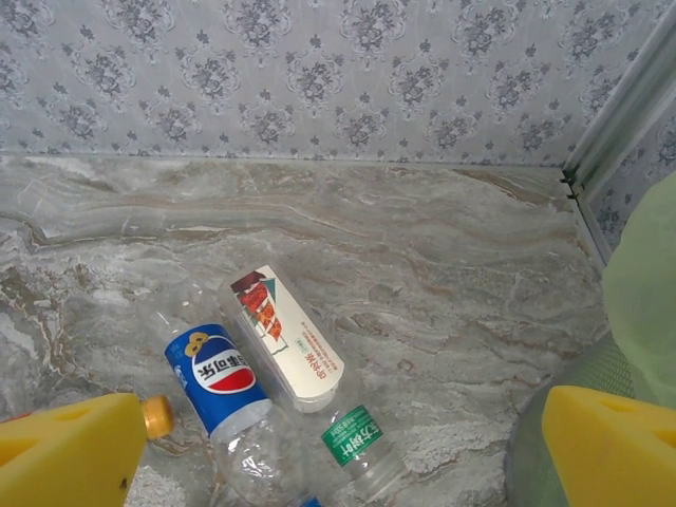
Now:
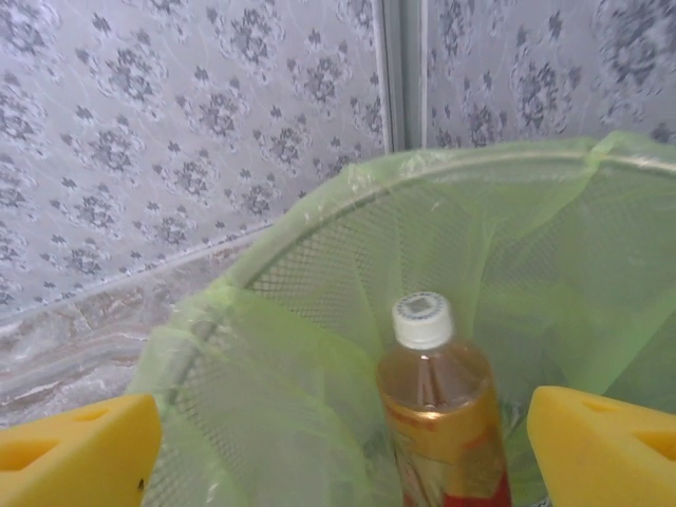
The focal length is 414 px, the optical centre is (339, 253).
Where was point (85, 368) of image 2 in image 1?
[252, 225]
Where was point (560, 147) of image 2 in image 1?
out of view
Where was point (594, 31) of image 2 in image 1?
out of view
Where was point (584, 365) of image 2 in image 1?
out of view
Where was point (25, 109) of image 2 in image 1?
out of view
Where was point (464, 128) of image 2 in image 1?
out of view
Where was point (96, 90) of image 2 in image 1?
out of view
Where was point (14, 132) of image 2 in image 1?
out of view
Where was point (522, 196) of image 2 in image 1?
out of view
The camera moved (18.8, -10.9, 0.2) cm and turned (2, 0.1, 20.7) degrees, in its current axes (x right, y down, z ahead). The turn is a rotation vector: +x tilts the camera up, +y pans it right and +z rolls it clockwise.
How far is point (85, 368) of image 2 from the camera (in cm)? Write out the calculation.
Match in image 1: (252, 225)
Lens distortion: small
With the camera's turn undone = (252, 225) rotated by (-2, -0.1, -20.7) degrees = (250, 272)
Parallax in x = 250 − 85 = 165 px
Pixels from centre = 250 − 339 = -89 px
Depth = (focal length × move right − pixels from centre × move ahead) ÷ parallax = (414 × 18.8 − (-89) × 0.2) ÷ 165 = (7783.2 − (-17.8)) ÷ 165 = 7801 ÷ 165 = 47.3 cm
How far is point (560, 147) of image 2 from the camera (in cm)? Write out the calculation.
Match in image 1: out of view, so can't triangulate
Depth ≈ 16.2 cm
